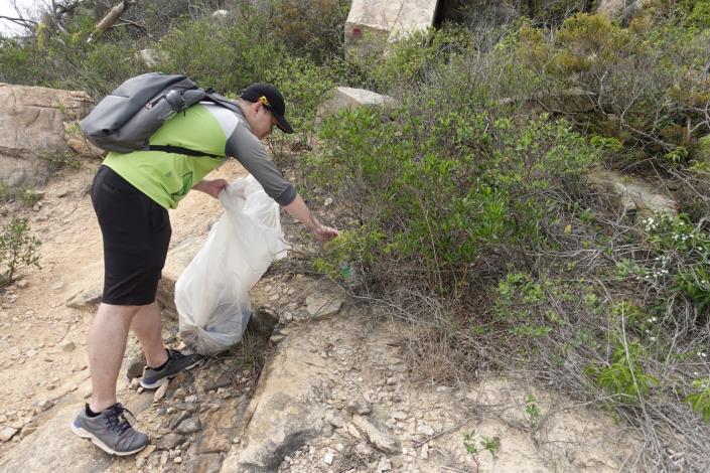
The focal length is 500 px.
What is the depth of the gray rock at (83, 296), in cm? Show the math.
Endpoints: (66, 300), (101, 296)
Real span ≈ 24.9 cm
Apparent span = √((101 − 66)² + (300 − 296)²) = 35 px
Distance = focal length × real span / apparent span = 500 × 24.9 / 35 = 355.7 cm
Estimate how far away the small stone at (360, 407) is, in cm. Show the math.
Endpoints: (346, 408), (371, 406)
Real span ≈ 10.9 cm
Apparent span = √((371 − 346)² + (408 − 406)²) = 25 px
Distance = focal length × real span / apparent span = 500 × 10.9 / 25 = 218.0 cm
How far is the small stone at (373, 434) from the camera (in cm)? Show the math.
Endpoints: (357, 414), (395, 453)
Real span ≈ 21.7 cm
Apparent span = √((395 − 357)² + (453 − 414)²) = 54 px
Distance = focal length × real span / apparent span = 500 × 21.7 / 54 = 200.9 cm
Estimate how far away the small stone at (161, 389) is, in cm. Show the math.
Endpoints: (169, 380), (153, 402)
Real span ≈ 13.4 cm
Apparent span = √((169 − 153)² + (402 − 380)²) = 27 px
Distance = focal length × real span / apparent span = 500 × 13.4 / 27 = 248.1 cm
